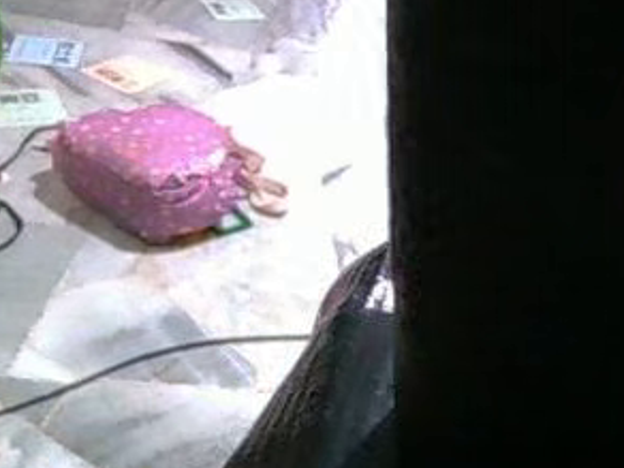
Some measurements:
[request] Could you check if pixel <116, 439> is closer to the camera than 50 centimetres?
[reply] No
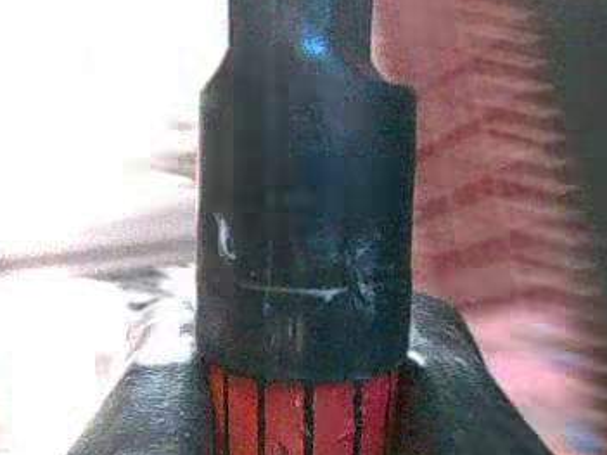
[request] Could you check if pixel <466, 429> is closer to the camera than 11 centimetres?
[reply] Yes
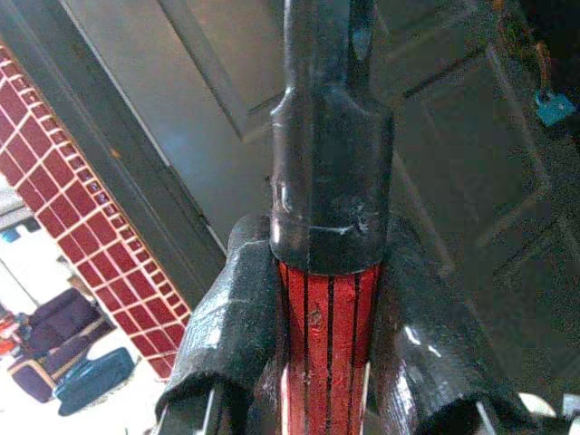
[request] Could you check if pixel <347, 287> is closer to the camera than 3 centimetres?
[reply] No
